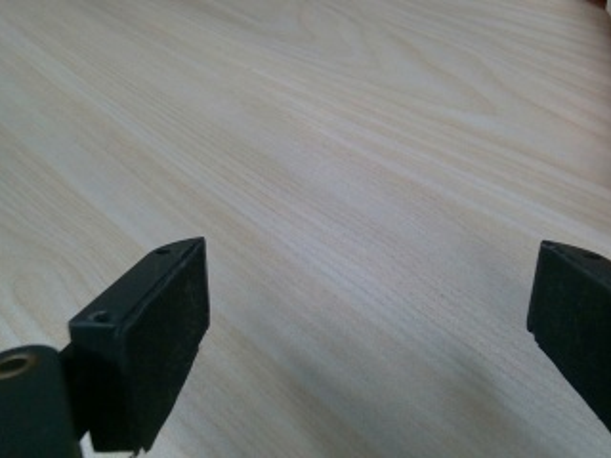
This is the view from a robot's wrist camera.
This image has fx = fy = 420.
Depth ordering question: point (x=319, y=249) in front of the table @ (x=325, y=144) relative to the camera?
Yes
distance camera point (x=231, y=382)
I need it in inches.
Estimated at 4.9 inches.
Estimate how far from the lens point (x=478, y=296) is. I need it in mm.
Depth: 127 millimetres.
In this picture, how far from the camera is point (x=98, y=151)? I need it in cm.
The camera is 17.8 centimetres from point (x=98, y=151).
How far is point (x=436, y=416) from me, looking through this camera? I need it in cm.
Depth: 11.2 centimetres.
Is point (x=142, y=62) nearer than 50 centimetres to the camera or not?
Yes
